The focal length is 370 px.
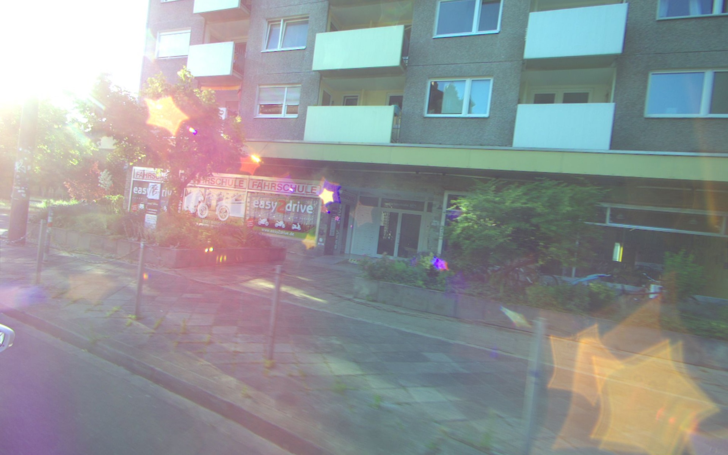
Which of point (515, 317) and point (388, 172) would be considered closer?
point (515, 317)

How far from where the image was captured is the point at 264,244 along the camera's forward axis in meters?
11.3

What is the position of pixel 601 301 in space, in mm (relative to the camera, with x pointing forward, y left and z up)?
(6124, -3852, -1005)

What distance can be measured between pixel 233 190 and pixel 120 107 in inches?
233

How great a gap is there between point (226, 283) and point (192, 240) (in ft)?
7.26

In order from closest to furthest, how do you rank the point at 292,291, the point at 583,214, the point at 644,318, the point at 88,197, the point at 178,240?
the point at 644,318 < the point at 583,214 < the point at 292,291 < the point at 178,240 < the point at 88,197

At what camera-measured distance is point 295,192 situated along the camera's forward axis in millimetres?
15301

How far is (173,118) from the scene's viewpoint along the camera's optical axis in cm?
1068

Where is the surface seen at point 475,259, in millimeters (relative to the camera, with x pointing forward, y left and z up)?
(7005, -2057, -398)

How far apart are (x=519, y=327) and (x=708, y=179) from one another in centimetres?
702

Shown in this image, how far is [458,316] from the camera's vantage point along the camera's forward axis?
671cm

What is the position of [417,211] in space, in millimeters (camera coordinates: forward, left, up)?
(16160, -2226, 1110)

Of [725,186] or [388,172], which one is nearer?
[725,186]

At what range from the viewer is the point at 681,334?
5.50m

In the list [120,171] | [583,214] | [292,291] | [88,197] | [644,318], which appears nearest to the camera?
[644,318]

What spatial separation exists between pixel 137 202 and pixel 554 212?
775 inches

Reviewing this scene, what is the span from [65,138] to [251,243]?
24.9m

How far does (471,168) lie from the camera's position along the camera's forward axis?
11345 mm

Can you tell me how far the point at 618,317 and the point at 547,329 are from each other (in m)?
1.07

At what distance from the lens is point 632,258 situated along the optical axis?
68.8ft

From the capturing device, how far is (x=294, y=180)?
15.3m

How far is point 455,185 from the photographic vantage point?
1285 centimetres

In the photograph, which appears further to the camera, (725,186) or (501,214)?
(725,186)
